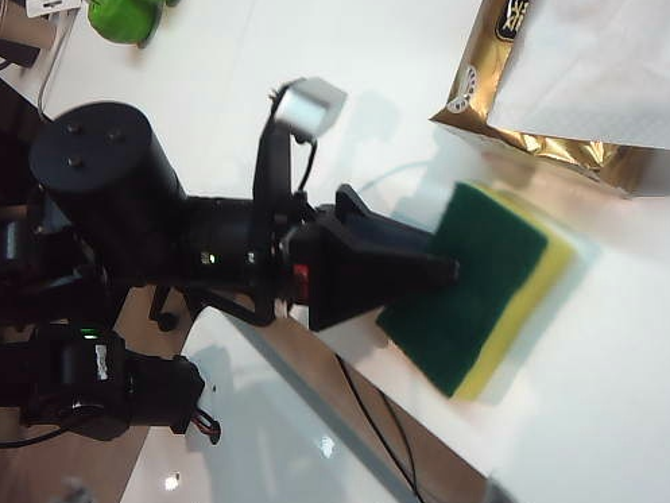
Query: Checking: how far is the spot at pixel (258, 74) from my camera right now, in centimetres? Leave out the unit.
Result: 59.1
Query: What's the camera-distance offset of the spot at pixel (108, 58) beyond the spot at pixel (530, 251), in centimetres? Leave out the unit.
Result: 64.8
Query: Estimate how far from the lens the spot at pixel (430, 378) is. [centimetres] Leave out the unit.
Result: 33.6
